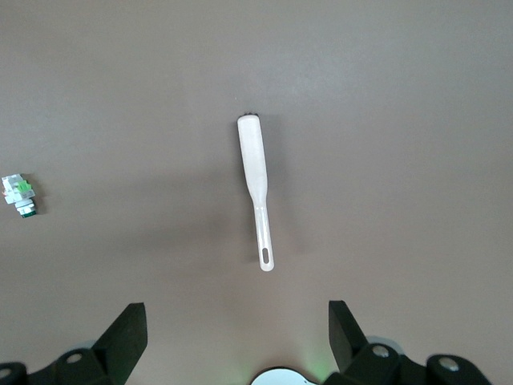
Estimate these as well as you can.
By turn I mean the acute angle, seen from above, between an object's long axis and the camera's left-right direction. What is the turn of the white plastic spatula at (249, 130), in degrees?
82°
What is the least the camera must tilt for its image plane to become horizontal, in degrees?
14°
